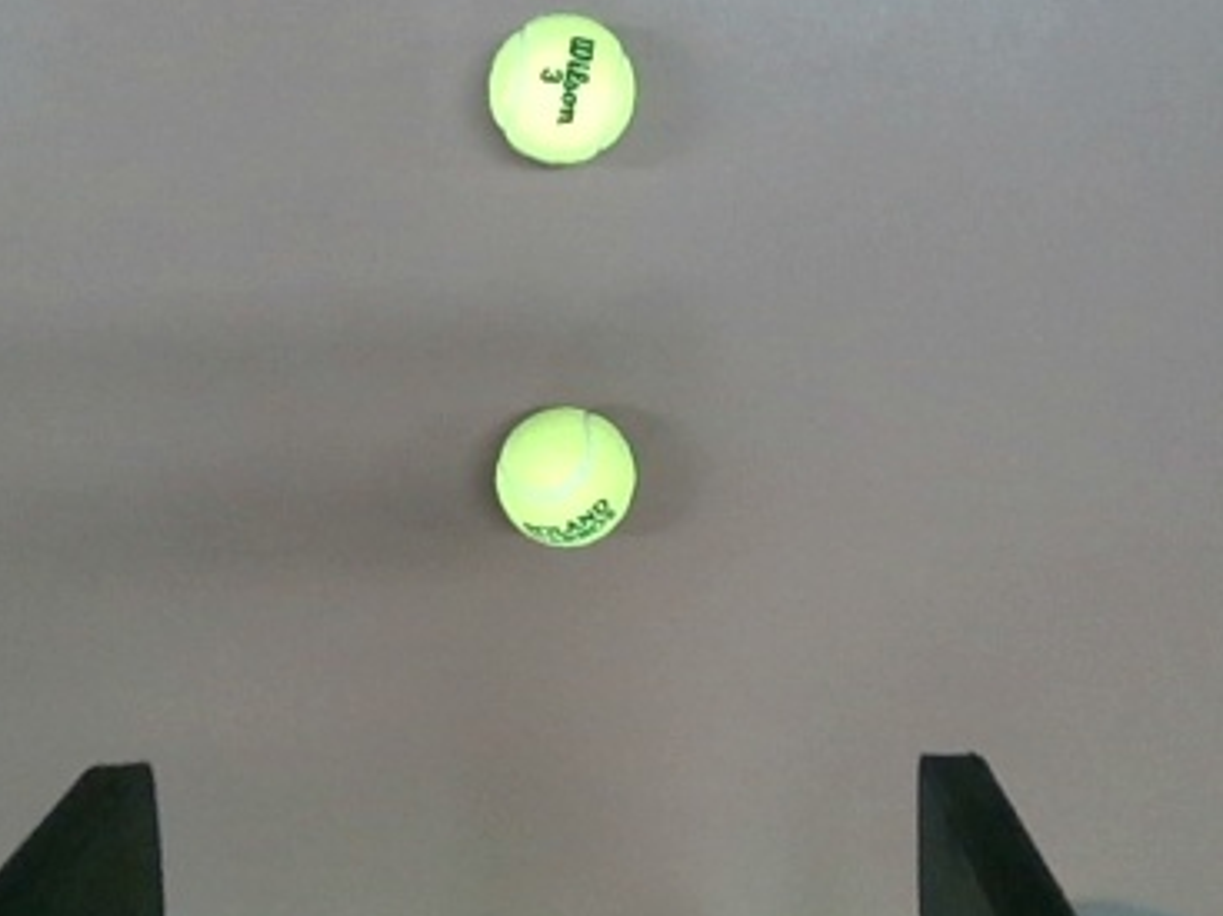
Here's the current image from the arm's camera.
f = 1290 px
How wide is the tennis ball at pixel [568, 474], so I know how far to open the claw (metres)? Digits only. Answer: 0.066
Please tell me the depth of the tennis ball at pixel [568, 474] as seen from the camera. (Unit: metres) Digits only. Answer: 0.607
